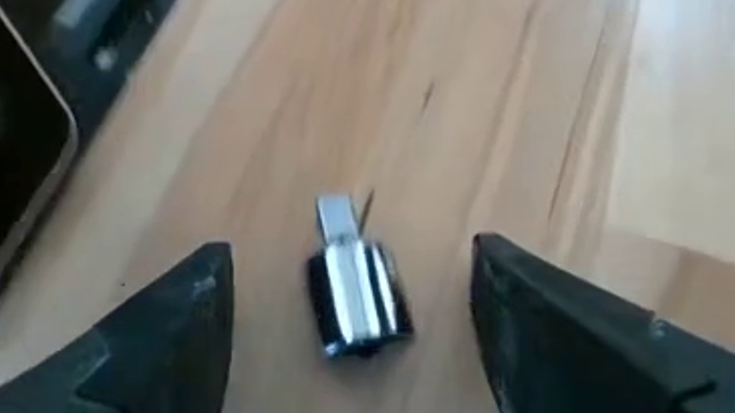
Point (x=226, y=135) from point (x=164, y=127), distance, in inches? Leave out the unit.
0.5

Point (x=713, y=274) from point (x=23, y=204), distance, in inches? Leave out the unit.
4.8

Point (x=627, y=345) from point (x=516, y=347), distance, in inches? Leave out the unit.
0.8

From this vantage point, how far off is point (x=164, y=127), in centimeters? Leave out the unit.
13.1

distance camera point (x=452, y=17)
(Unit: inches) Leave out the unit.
5.8

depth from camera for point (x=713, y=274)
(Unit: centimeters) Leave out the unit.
12.2

